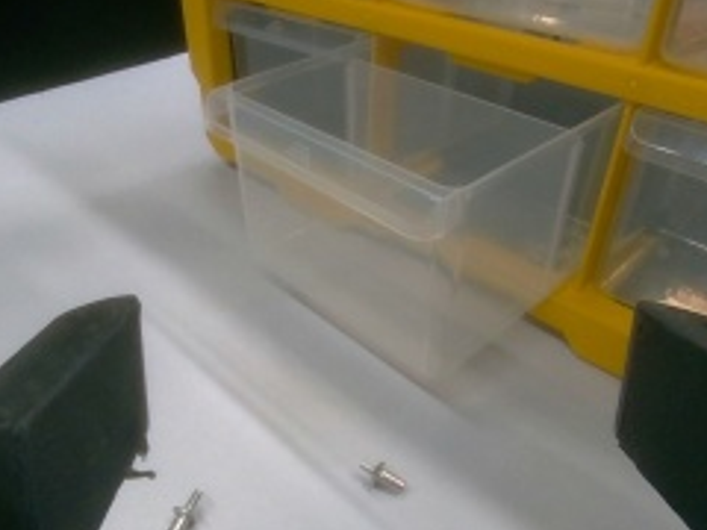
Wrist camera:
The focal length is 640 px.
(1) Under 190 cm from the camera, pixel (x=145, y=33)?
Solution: yes
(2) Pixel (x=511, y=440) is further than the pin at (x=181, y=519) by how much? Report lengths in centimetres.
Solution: Pixel (x=511, y=440) is 3.6 cm farther back.
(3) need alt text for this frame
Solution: An open clear drawer in a yellow parts organizer, seen between two dark gripper fingers.
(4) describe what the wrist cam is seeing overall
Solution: A yellow organizer with clear plastic drawers stands on a white surface, and one drawer is pulled out towards the camera. Two small silver metal parts lie on the surface in front of it. Dark gripper fingers show at the left and right edges.
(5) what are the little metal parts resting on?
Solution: The white surface
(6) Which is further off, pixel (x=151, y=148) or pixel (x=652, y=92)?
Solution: Pixel (x=151, y=148) is farther.
